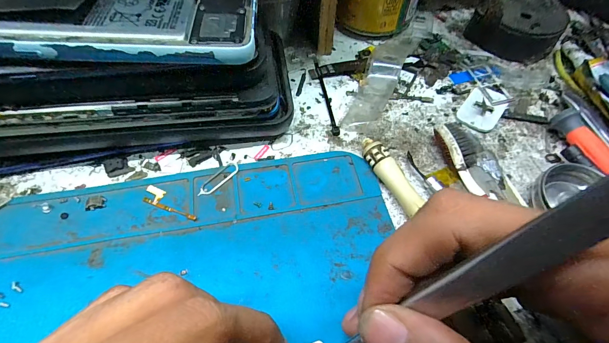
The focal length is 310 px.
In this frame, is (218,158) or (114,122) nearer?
(114,122)

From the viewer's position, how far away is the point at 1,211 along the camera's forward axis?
15.8 cm

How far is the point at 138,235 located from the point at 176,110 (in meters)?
0.065

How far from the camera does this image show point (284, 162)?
17.7cm

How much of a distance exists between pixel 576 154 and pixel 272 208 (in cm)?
17.3

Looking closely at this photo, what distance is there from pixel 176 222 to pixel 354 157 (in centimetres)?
10.4

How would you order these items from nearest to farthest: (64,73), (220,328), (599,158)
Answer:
(220,328)
(64,73)
(599,158)

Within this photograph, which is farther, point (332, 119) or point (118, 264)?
point (332, 119)

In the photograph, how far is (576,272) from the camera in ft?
0.202

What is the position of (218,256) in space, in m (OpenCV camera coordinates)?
(-0.042, 0.042, 0.149)

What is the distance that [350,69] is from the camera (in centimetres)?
22.3

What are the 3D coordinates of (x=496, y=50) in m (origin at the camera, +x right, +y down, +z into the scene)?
(0.150, -0.094, 0.239)

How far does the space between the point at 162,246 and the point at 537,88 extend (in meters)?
0.265

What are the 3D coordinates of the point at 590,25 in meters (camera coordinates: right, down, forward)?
(0.246, -0.126, 0.264)

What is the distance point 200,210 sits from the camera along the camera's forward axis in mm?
161

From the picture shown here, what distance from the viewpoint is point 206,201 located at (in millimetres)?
164

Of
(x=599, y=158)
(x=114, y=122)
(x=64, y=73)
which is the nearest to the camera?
(x=64, y=73)

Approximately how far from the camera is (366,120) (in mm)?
200

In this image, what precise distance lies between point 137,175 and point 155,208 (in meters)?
0.026

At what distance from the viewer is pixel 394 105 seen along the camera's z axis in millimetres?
207

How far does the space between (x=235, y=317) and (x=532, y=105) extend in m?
0.232

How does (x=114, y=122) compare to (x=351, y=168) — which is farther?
(x=351, y=168)

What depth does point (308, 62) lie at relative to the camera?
0.751 ft
